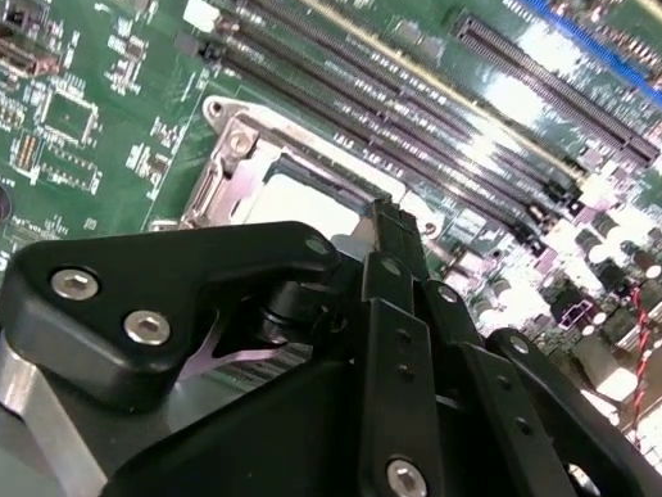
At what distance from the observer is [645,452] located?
20.2 cm

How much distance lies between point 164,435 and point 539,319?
196 millimetres

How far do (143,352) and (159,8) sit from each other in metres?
0.139

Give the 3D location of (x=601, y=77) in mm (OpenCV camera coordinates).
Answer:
(96, -61, 179)

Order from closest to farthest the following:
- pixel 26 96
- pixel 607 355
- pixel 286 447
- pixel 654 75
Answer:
pixel 286 447 → pixel 654 75 → pixel 26 96 → pixel 607 355

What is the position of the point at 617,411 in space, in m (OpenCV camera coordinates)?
(0.126, 0.071, 0.216)

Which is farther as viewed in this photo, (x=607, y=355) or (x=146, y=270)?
(x=607, y=355)

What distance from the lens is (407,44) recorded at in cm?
17.4

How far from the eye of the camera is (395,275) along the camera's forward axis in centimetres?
12.0

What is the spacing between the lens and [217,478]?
61 millimetres

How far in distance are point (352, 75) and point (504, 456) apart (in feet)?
0.452

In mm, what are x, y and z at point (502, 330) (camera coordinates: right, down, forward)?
(43, 21, 125)

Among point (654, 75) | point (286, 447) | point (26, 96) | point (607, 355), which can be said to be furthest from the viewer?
point (607, 355)

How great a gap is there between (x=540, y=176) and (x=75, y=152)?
6.94 inches

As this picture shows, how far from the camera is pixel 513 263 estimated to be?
0.707 ft

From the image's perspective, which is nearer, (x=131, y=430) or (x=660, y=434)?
(x=131, y=430)

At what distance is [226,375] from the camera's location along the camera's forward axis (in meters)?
0.238

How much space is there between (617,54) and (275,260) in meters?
0.133

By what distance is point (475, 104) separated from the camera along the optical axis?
0.183m

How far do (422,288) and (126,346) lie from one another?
0.076 m

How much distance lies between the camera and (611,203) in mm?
203

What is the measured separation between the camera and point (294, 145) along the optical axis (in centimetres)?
18.8

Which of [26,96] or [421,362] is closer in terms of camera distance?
[421,362]
